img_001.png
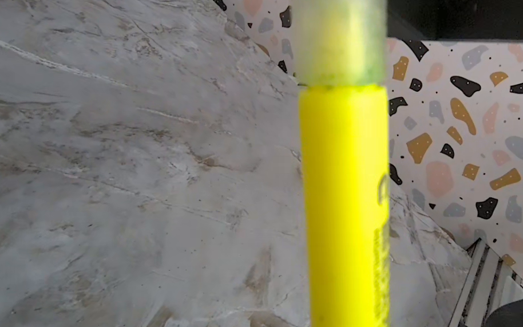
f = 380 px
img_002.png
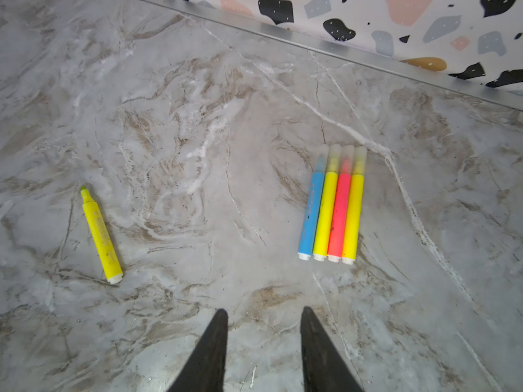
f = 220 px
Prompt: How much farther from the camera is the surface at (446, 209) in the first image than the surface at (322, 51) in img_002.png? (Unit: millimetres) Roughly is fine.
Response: 312 millimetres

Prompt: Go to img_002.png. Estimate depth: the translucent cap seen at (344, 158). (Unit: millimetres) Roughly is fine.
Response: 268 millimetres

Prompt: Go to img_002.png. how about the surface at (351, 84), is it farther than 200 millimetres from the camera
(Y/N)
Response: Y

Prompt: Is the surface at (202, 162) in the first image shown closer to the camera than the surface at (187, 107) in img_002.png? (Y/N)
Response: N

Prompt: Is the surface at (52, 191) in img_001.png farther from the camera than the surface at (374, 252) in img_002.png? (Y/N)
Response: Y

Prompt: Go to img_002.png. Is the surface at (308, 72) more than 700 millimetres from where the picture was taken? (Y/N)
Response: N

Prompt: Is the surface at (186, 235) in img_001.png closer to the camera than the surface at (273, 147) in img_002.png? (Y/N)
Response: N

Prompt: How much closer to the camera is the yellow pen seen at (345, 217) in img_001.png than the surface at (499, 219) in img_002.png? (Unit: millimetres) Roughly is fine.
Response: 191 millimetres

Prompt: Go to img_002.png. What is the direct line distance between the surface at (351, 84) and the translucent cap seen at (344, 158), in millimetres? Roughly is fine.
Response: 114 millimetres

